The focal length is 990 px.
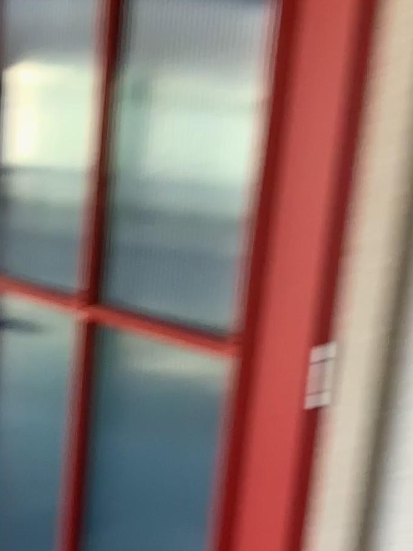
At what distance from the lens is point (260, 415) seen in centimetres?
148

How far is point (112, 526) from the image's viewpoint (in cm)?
179

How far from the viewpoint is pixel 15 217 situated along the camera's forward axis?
2.28m

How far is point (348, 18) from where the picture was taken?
138 centimetres

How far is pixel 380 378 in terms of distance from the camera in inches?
48.4

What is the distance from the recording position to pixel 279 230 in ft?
4.78

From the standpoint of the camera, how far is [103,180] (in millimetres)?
1733

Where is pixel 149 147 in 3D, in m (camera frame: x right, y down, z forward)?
(-0.10, -0.22, 1.72)

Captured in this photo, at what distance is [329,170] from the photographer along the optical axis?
140 centimetres

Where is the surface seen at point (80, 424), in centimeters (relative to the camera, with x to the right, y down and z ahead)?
(-23, 27, 179)

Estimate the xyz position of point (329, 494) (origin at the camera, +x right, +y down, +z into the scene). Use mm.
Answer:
(160, 282, 1270)

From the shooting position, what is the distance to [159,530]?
66.6 inches
